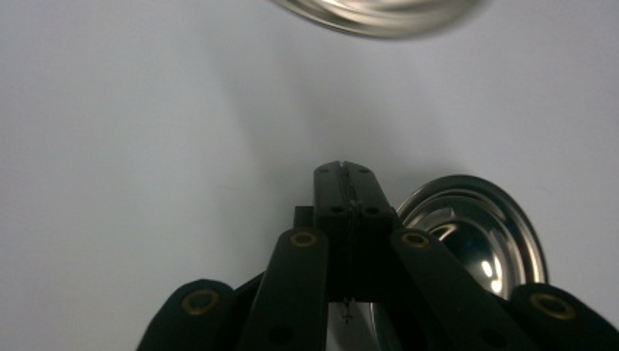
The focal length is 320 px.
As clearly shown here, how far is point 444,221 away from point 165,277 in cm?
9.2

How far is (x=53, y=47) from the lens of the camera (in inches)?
4.31

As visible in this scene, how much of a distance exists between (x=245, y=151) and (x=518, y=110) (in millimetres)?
120

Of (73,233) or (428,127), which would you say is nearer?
(73,233)

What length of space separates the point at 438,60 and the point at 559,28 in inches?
2.88

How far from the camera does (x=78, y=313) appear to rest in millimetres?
94

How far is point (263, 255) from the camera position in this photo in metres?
0.11

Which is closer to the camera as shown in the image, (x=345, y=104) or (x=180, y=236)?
(x=180, y=236)

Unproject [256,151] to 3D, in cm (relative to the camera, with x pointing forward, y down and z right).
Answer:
(11.4, -0.8, -1.9)

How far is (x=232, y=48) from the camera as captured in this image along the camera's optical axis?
122mm

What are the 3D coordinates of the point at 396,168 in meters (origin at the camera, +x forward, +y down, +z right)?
(0.123, -0.002, 0.034)

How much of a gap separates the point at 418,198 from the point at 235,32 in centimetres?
9.2

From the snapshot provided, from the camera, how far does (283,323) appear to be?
0.158 feet

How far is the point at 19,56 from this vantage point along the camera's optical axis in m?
0.11

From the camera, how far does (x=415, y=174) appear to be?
12.4 cm

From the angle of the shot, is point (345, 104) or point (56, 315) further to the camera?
point (345, 104)

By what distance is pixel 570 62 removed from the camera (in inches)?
5.98

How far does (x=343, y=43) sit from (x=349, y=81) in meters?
0.02

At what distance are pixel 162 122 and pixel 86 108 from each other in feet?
0.08

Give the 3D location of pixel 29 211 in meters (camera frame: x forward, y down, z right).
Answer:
(0.097, 0.011, -0.086)

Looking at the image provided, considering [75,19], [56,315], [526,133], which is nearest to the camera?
[56,315]

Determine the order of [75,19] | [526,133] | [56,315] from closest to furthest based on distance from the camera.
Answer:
[56,315], [75,19], [526,133]

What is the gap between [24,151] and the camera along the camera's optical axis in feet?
0.33
